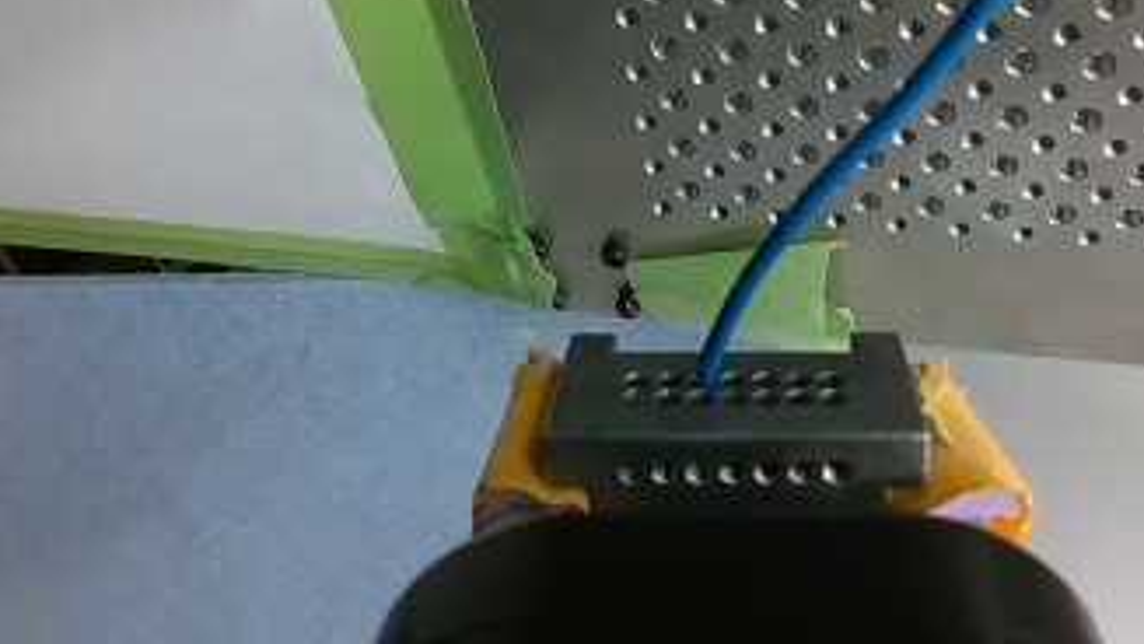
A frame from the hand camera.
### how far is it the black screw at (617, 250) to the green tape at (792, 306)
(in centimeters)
6.9 cm

